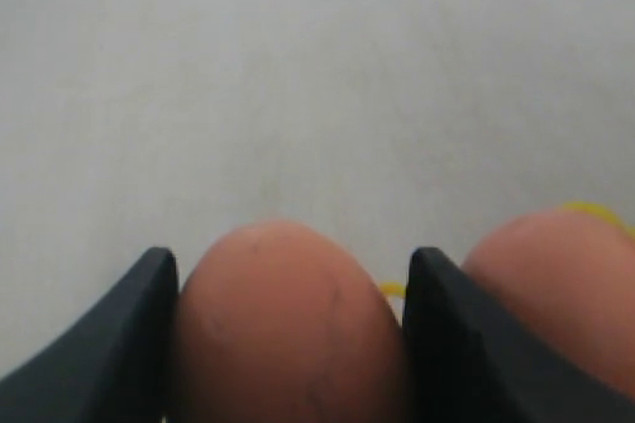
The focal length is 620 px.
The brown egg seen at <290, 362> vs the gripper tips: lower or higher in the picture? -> lower
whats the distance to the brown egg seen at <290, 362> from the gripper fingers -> approx. 0.03m
